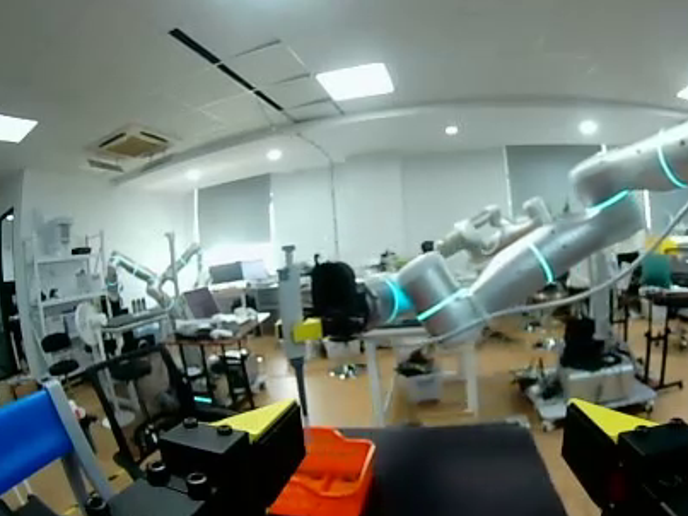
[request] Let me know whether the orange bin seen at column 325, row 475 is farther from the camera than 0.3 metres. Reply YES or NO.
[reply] YES
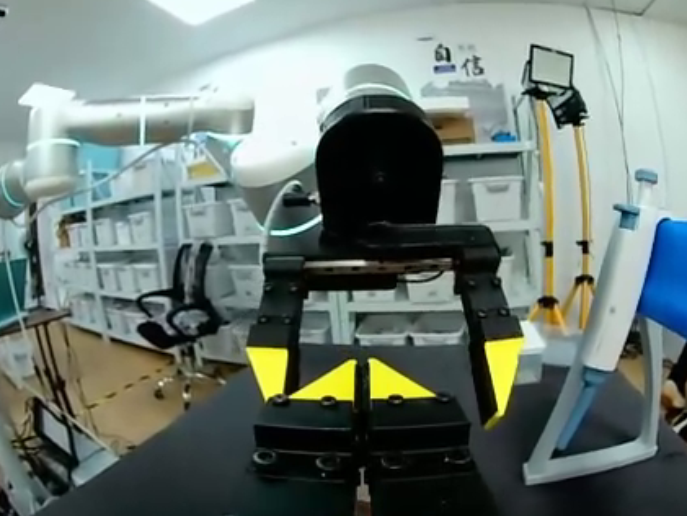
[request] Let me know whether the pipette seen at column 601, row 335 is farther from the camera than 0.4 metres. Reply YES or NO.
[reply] NO
